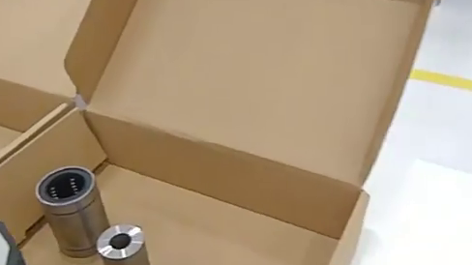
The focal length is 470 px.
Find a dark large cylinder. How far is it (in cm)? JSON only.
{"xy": [70, 212], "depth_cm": 39.2}
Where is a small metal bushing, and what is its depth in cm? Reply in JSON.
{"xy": [125, 256], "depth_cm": 37.3}
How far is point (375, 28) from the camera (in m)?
0.425
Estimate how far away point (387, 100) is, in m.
0.406
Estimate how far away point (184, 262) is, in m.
0.424
